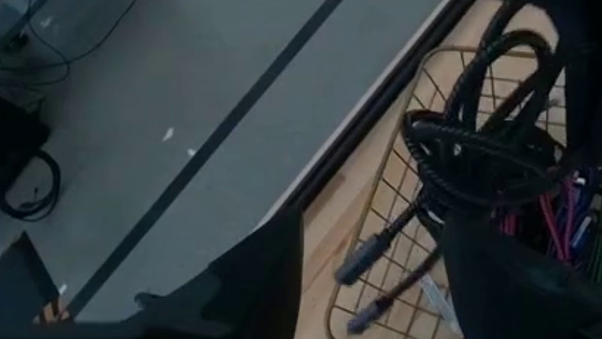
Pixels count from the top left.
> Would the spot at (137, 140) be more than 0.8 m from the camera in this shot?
Yes
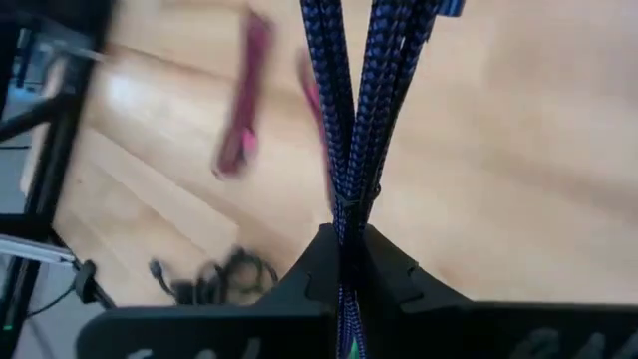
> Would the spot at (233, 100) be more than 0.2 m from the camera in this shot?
Yes
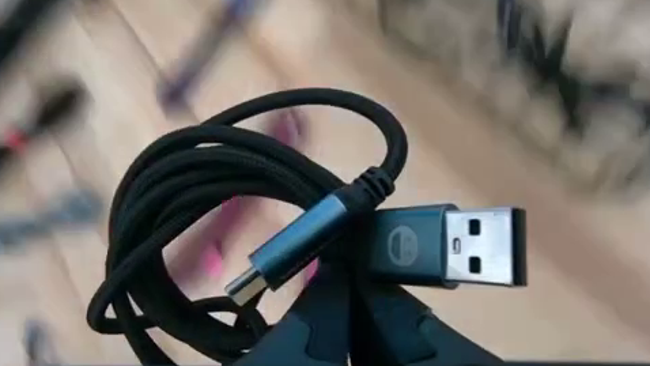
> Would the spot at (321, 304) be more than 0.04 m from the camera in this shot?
Yes
